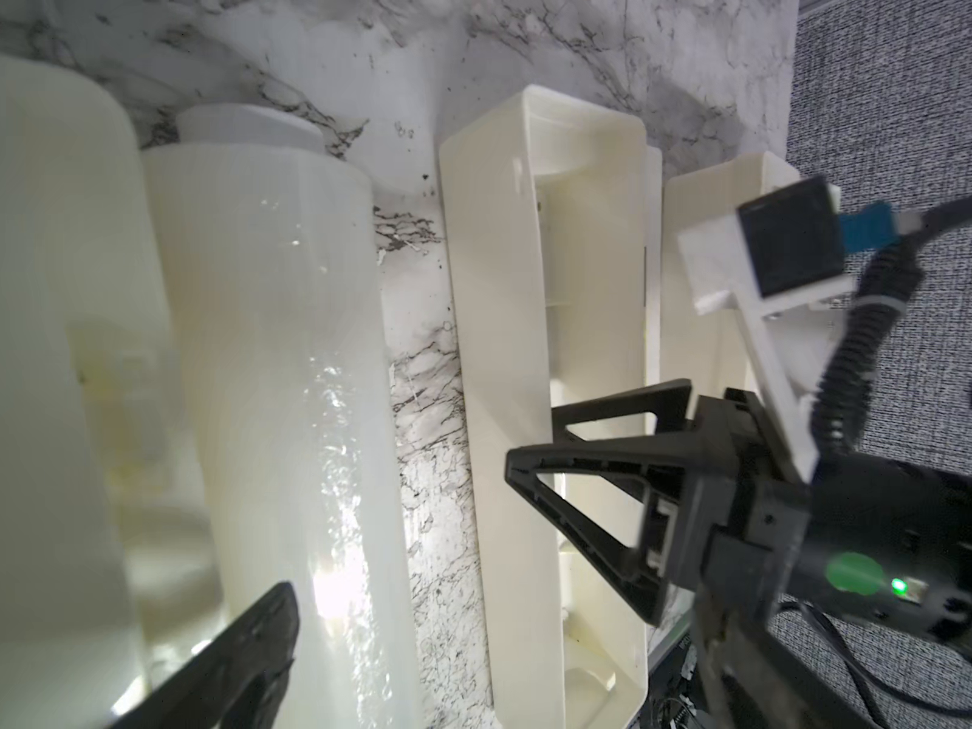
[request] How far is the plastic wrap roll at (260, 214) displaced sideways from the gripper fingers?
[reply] Estimate: 59 mm to the left.
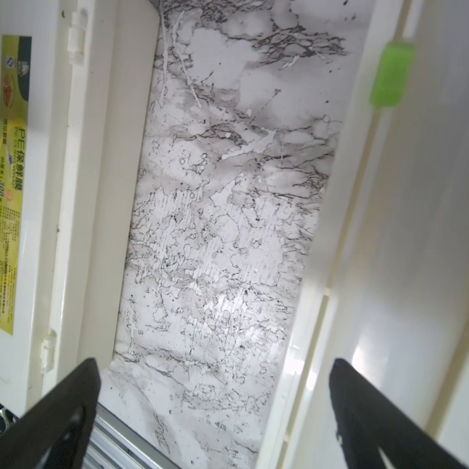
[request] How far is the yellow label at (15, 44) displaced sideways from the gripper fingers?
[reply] Estimate: 139 mm to the left.
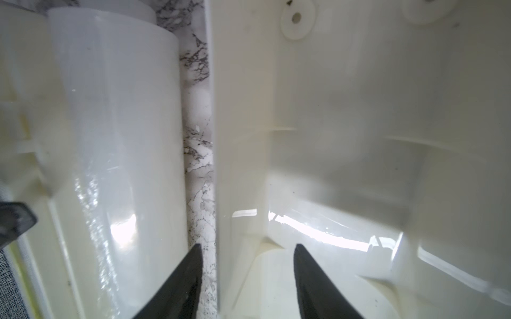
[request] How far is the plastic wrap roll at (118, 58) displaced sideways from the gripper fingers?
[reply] Estimate: 72 mm to the left.
